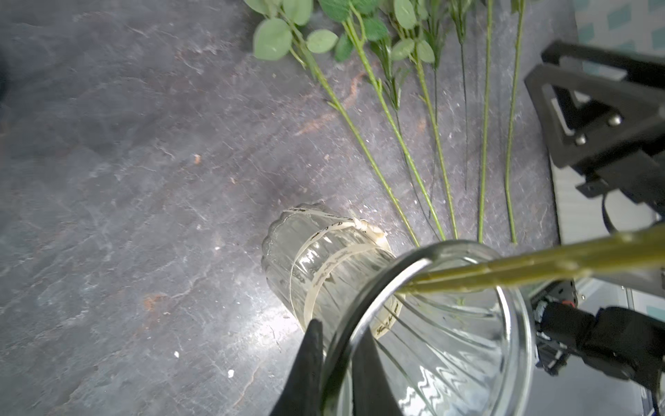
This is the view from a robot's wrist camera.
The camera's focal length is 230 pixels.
Where along the depth axis is the spot at x=309, y=91, counting from the camera? (Unit: cm) -> 27.9
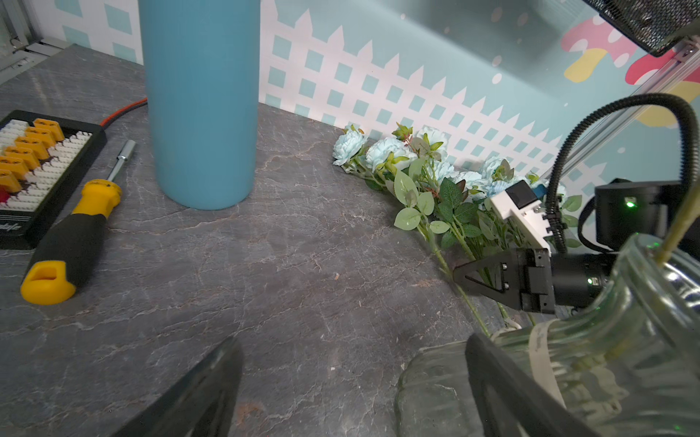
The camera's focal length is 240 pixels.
Where along the depth axis is the spot at x=255, y=106, counting from the camera? (Unit: cm) -> 24.2
